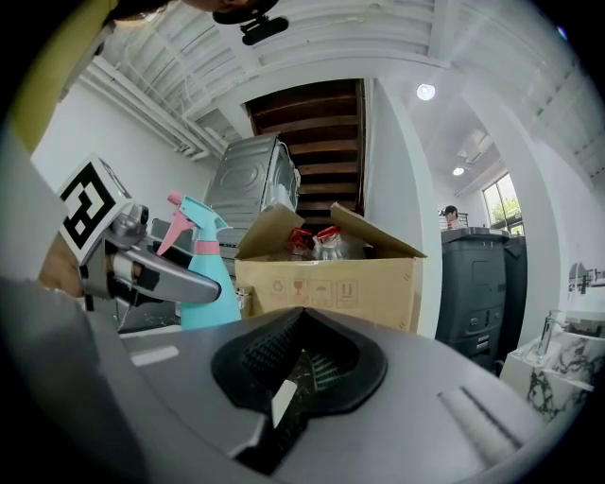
The depth of the bottle at pixel [212, 310] is 12.7 cm.
The z-distance from the camera to the spot at [320, 129] is 131.5 cm.
Along the camera's viewing axis, the spot at [385, 153] is 96.0 cm out.
The spot at [202, 133] is farther from the camera than the spot at [430, 215] by 90.5 cm.
Relative to the camera, the spot at [343, 110] sits at a depth of 116.0 cm.
